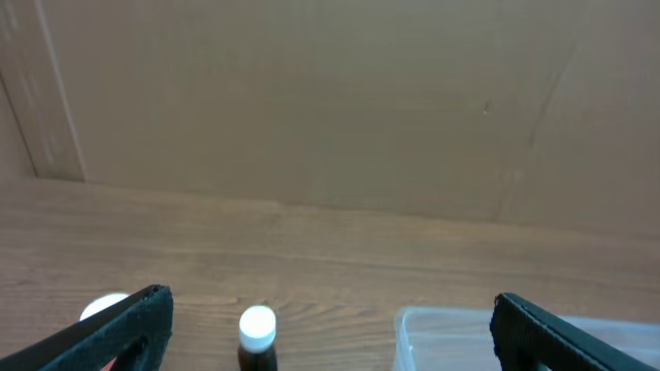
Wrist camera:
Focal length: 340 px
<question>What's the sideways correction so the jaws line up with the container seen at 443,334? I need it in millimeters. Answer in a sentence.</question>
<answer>The side offset from the fingertips to the container seen at 443,334 works out to 114 mm right.</answer>
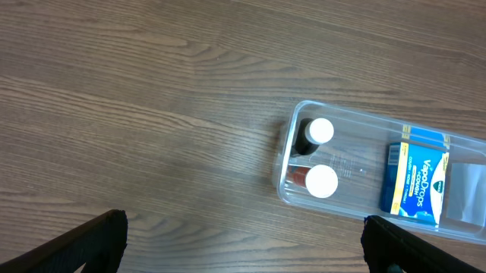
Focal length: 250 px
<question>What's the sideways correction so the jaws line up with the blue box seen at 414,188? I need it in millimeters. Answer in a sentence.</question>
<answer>The side offset from the fingertips to the blue box seen at 414,188 works out to 259 mm right.</answer>
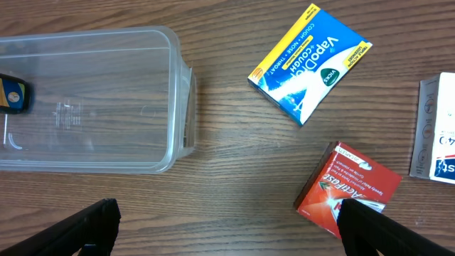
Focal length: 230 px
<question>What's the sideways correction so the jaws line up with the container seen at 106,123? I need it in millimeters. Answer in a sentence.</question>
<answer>The side offset from the fingertips to the container seen at 106,123 works out to 166 mm left.</answer>
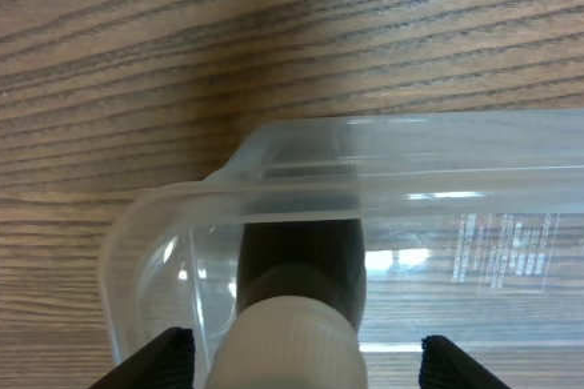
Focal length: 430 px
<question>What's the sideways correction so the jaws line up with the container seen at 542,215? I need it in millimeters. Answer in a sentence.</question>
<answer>The side offset from the fingertips to the container seen at 542,215 works out to 100 mm right.</answer>
